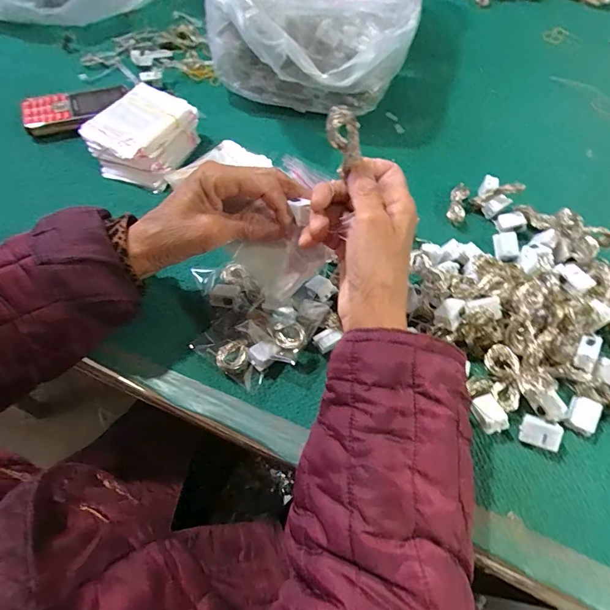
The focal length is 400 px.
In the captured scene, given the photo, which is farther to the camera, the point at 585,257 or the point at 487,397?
the point at 585,257

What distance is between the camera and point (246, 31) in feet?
1.404

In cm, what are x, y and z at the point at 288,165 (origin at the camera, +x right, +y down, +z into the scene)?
(-1.4, -11.8, 34.0)

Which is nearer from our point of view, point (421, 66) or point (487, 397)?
point (487, 397)

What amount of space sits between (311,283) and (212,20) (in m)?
0.376

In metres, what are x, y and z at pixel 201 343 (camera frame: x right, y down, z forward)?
(-0.089, 0.033, 0.344)

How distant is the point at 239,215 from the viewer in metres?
0.306

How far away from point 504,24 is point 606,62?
0.176 m

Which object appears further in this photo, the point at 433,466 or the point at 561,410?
the point at 561,410

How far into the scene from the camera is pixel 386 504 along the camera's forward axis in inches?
8.98

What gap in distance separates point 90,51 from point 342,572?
2.293 ft

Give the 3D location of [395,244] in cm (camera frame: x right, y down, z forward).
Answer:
(5.9, -4.0, 26.0)

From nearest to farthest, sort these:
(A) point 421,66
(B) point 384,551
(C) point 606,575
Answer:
(B) point 384,551 → (C) point 606,575 → (A) point 421,66

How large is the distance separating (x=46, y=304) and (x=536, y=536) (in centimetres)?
38.8

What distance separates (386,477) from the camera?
0.230 meters

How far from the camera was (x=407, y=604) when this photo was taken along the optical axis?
0.705 feet

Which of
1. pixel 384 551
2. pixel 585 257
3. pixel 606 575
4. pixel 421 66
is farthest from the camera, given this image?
pixel 421 66

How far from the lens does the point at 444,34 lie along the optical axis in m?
0.651

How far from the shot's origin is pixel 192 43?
2.002 feet

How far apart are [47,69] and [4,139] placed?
14.6cm

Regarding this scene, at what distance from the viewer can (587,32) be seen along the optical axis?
2.270 ft

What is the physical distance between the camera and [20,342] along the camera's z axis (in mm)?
291

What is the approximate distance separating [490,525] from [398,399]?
13.8 centimetres
